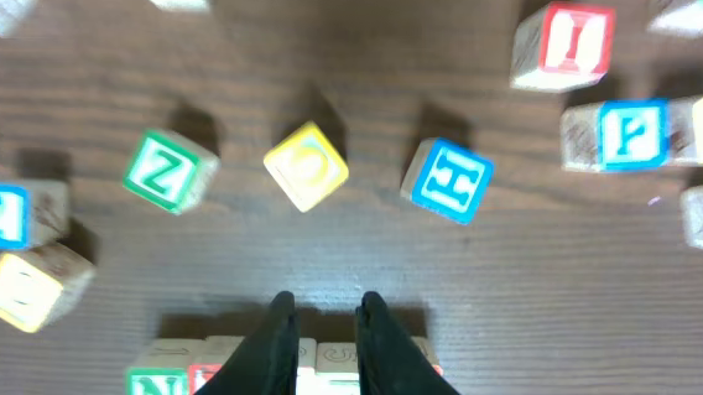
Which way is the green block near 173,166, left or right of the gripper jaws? Left.
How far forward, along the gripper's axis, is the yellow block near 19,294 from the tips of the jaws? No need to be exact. Approx. 74 millimetres.
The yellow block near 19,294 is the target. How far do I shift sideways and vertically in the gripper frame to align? Left by 145 millimetres, down by 64 millimetres.
